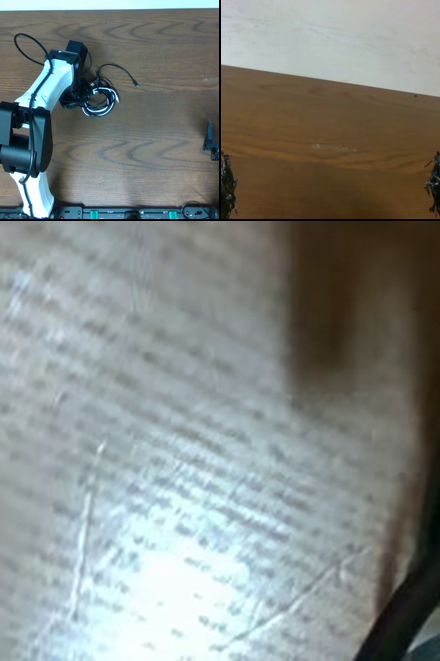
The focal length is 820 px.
The range from the camera to point (x=371, y=483) is 12.1 cm.
Point (x=390, y=463) sits 11.9 cm from the camera.
Seen from the camera, of point (x=416, y=350) and point (x=217, y=584) the further one is point (x=217, y=584).
The range from the camera to point (x=26, y=388) is 12.0 cm.
A straight line from point (x=371, y=483) to point (x=390, y=463) would be 0.5 cm long.
Between point (x=342, y=631) and point (x=425, y=235), the one lying at greater depth is point (x=342, y=631).
